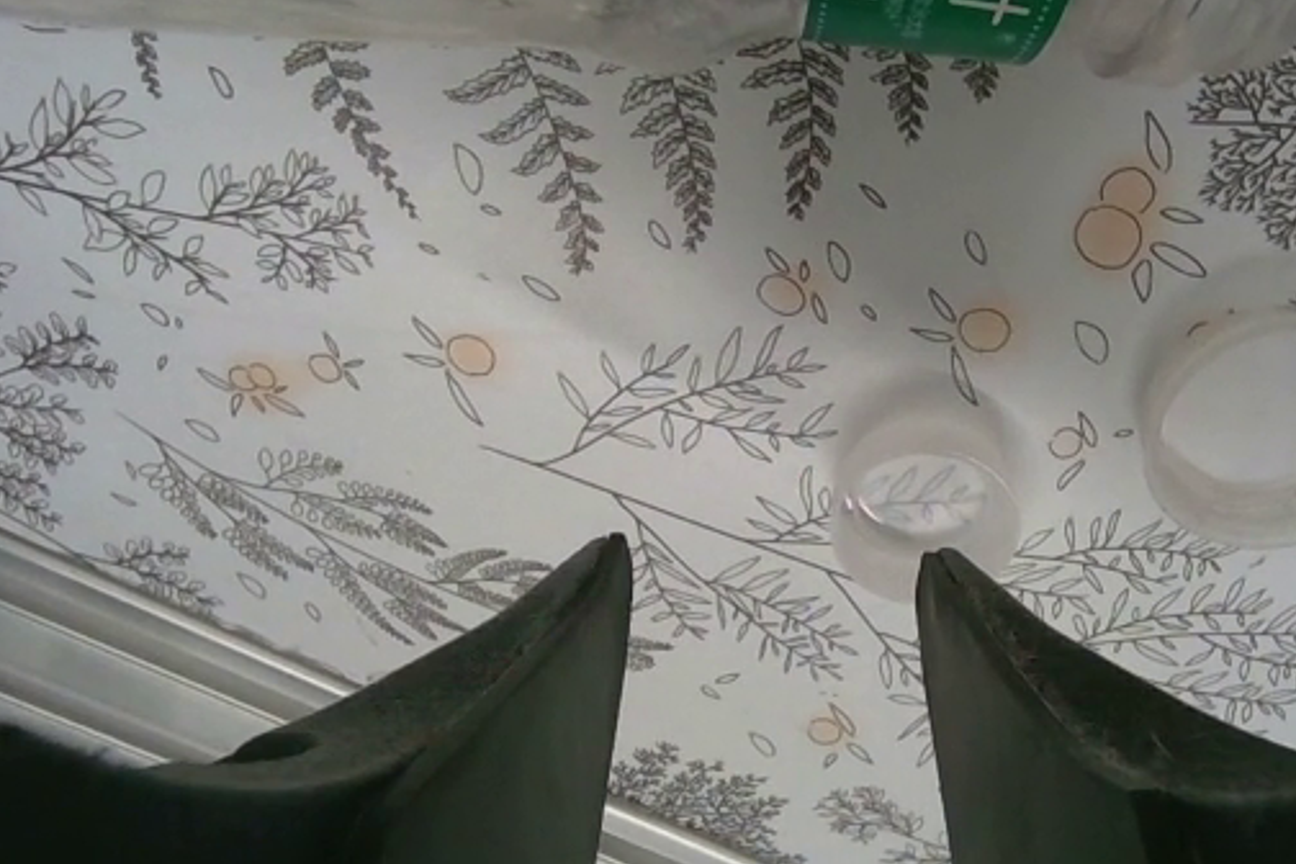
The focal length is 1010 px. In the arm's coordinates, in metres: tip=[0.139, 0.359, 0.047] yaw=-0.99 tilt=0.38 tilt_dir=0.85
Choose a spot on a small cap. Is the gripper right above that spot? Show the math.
Small cap: at (924, 495)
Where the gripper would land: (795, 441)
Gap right in the image ~ 0.023 m
Gap up in the image ~ -0.010 m
Image right, in the arm's axes = (cos(yaw), sin(yaw)) = (cos(-0.99), sin(-0.99)) = (0.549, -0.836)
Image up, in the arm's axes = (-sin(yaw), cos(yaw)) = (0.836, 0.549)
Move = gap right * image right + gap up * image up = 0.023 * (0.549, -0.836) + (-0.010) * (0.836, 0.549) = (0.004, -0.025) m
New position = tip + move = (0.139, 0.359) + (0.004, -0.025) = (0.143, 0.334) m
Distance to move = sqrt(0.004**2 + (-0.025)**2) = 0.025 m
Lined up (within 0.02 m)? 0.025 >= 0.02, so no
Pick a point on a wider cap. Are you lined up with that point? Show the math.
Wider cap: at (1271, 425)
Where the gripper would land: (795, 441)
Gap right in the image ~ 0.080 m
Gap up in the image ~ 0.009 m
Image right, in the arm's axes = (cos(yaw), sin(yaw)) = (cos(-0.99), sin(-0.99)) = (0.549, -0.836)
Image up, in the arm's axes = (-sin(yaw), cos(yaw)) = (0.836, 0.549)
Move = gap right * image right + gap up * image up = 0.080 * (0.549, -0.836) + 0.009 * (0.836, 0.549) = (0.051, -0.062) m
New position = tip + move = (0.139, 0.359) + (0.051, -0.062) = (0.190, 0.297) m
Distance to move = sqrt(0.051**2 + (-0.062)**2) = 0.080 m
Lined up (within 0.02 m)? 0.080 >= 0.02, so no
